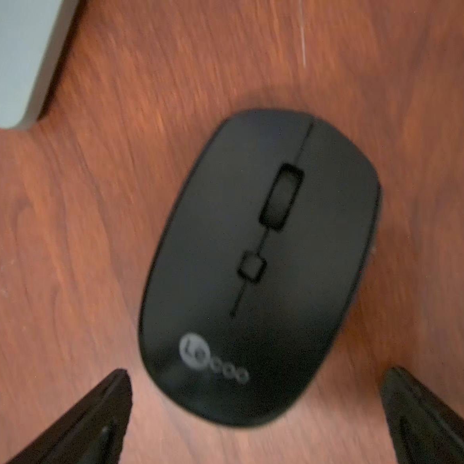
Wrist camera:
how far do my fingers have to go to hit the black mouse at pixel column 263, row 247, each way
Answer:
0.0 in to the left, 2.0 in up and 0.1 in forward, relative to the hand.
